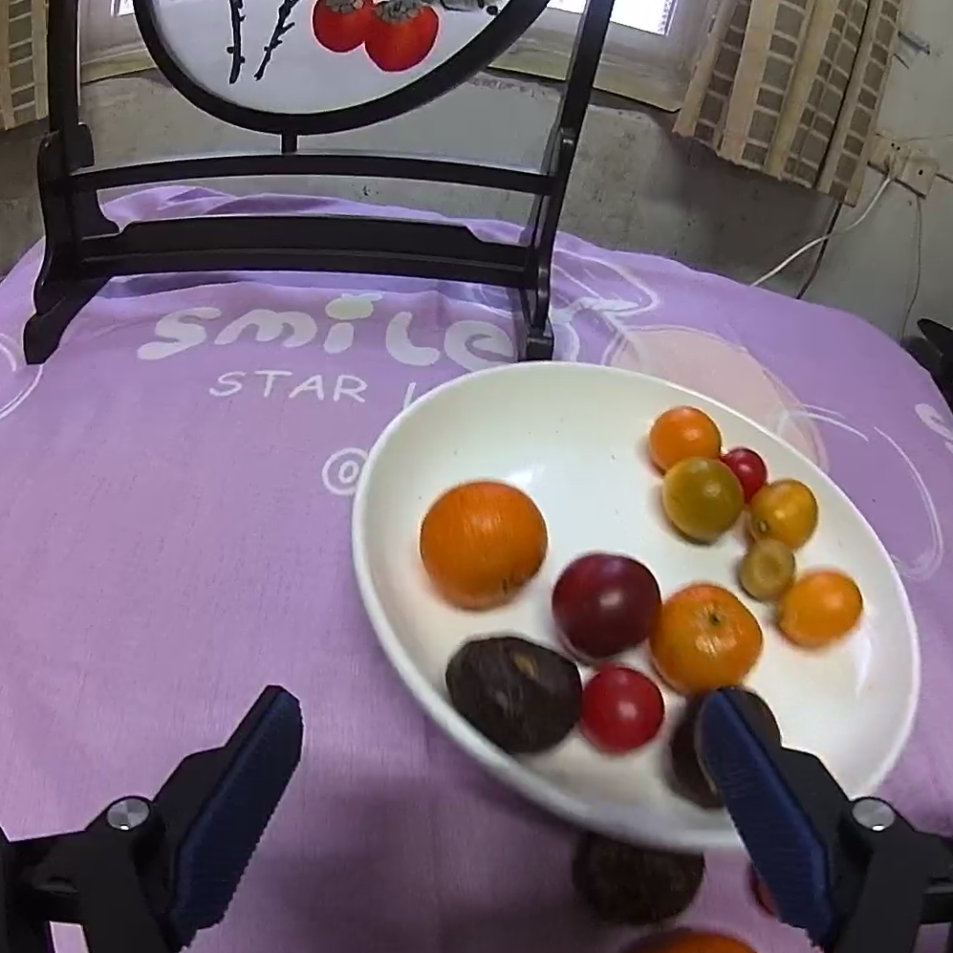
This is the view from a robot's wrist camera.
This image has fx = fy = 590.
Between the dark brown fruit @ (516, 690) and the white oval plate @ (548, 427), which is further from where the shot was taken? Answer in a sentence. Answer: Of the white oval plate @ (548, 427) and the dark brown fruit @ (516, 690), the one farther from the camera is the white oval plate.
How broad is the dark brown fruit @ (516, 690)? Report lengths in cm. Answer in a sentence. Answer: The true width of the dark brown fruit @ (516, 690) is 4.2 cm.
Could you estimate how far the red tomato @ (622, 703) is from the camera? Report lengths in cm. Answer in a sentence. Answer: The red tomato @ (622, 703) appears at a camera distance of 17.9 cm.
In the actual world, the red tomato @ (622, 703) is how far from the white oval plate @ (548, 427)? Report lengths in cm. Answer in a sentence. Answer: The white oval plate @ (548, 427) lies at a distance from the red tomato @ (622, 703) of about 16.3 cm.
